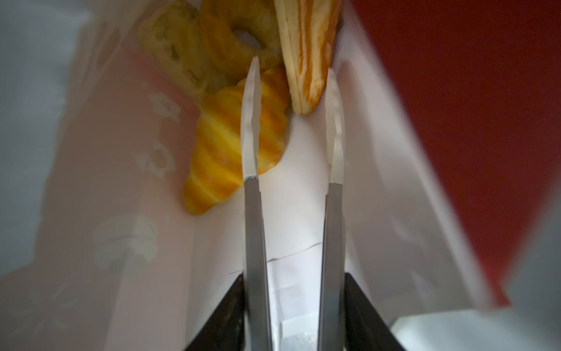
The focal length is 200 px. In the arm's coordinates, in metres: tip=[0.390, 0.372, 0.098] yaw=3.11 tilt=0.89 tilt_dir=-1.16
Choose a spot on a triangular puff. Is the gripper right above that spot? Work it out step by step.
Triangular puff: pixel (306, 45)
Spot straight below the gripper: (291, 281)
Error right in the picture: about 0.004 m
Error up in the picture: about 0.152 m
Picture right, in the arm's axes = (cos(yaw), sin(yaw)) = (cos(3.11), sin(3.11)) = (-1.000, 0.032)
Picture up, in the arm's axes = (-sin(yaw), cos(yaw)) = (-0.032, -1.000)
Move = error right * picture right + error up * picture up = 0.004 * (-1.000, 0.032) + 0.152 * (-0.032, -1.000) = (-0.009, -0.152) m
New position = tip + move = (0.390, 0.372) + (-0.009, -0.152) = (0.381, 0.220) m
Distance to move = sqrt((-0.009)^2 + (-0.152)^2) = 0.152 m
Lined up (within 0.02 m)? 0.152 >= 0.02, so no
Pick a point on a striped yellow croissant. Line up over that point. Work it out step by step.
Striped yellow croissant: pixel (224, 152)
Spot straight below the gripper: (291, 281)
Error right in the picture: about -0.086 m
Error up in the picture: about 0.090 m
Picture right, in the arm's axes = (cos(yaw), sin(yaw)) = (cos(3.11), sin(3.11)) = (-1.000, 0.032)
Picture up, in the arm's axes = (-sin(yaw), cos(yaw)) = (-0.032, -1.000)
Move = error right * picture right + error up * picture up = -0.086 * (-1.000, 0.032) + 0.090 * (-0.032, -1.000) = (0.083, -0.093) m
New position = tip + move = (0.390, 0.372) + (0.083, -0.093) = (0.473, 0.279) m
Distance to move = sqrt(0.083^2 + (-0.093)^2) = 0.125 m
Lined up already (within 0.02 m)? 0.125 >= 0.02, so no
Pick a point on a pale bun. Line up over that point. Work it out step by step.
Pale bun: pixel (173, 45)
Spot straight below the gripper: (291, 281)
Error right in the picture: about -0.129 m
Error up in the picture: about 0.193 m
Picture right, in the arm's axes = (cos(yaw), sin(yaw)) = (cos(3.11), sin(3.11)) = (-1.000, 0.032)
Picture up, in the arm's axes = (-sin(yaw), cos(yaw)) = (-0.032, -1.000)
Move = error right * picture right + error up * picture up = -0.129 * (-1.000, 0.032) + 0.193 * (-0.032, -1.000) = (0.123, -0.197) m
New position = tip + move = (0.390, 0.372) + (0.123, -0.197) = (0.513, 0.175) m
Distance to move = sqrt(0.123^2 + (-0.197)^2) = 0.232 m
Lined up already (within 0.02 m)? 0.232 >= 0.02, so no
